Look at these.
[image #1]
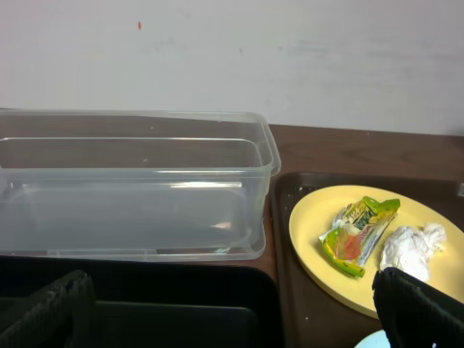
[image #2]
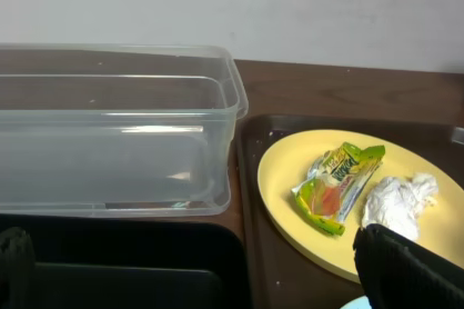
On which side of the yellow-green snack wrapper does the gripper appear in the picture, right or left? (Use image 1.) left
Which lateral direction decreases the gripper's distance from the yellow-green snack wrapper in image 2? right
